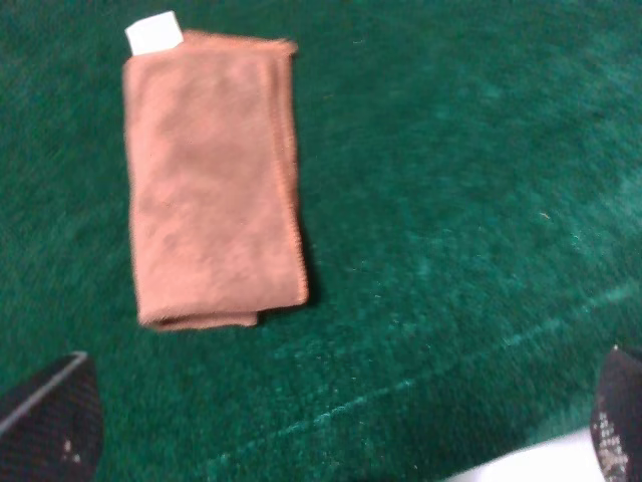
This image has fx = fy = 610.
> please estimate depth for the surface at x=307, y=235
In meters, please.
It's about 0.380 meters away.
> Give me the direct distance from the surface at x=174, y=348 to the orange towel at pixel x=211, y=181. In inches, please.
Estimated: 4.1 inches.
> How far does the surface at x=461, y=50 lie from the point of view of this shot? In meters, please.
The camera is 0.396 meters from the surface at x=461, y=50.
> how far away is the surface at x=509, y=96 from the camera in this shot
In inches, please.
15.5 inches.
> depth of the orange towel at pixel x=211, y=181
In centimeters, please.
Roughly 35.4 centimeters.
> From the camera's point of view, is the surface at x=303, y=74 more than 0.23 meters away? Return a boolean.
true
